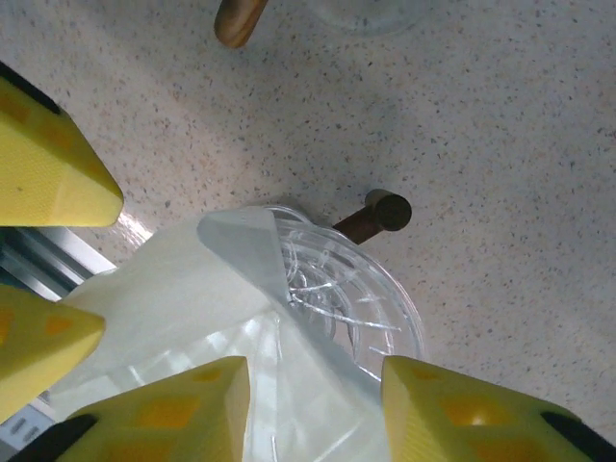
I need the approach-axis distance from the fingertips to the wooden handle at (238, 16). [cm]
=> 16.6cm ahead.
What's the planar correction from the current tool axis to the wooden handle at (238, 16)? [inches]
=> You'd move 1.6in left and 3.5in up.
